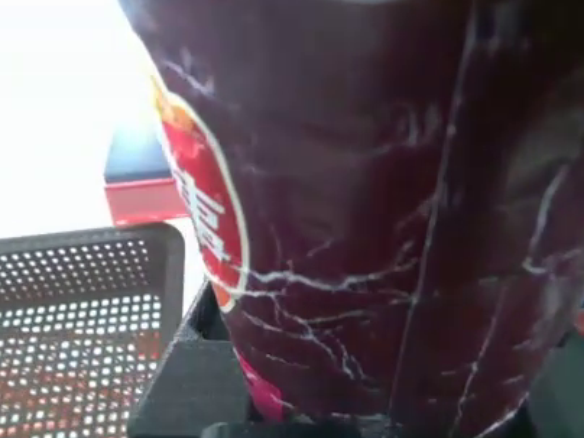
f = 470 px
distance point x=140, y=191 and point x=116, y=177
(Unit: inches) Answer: About 1.0in.
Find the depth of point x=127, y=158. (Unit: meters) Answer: About 0.467m.
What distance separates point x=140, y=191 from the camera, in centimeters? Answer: About 45.2cm.
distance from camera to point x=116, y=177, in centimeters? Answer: About 45.2cm.
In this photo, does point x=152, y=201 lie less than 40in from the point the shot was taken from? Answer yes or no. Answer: Yes.
